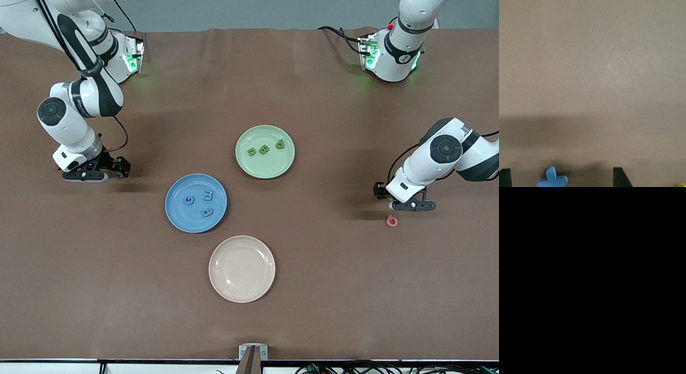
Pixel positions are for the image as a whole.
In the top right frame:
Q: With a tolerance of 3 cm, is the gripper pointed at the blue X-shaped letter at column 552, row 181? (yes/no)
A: yes
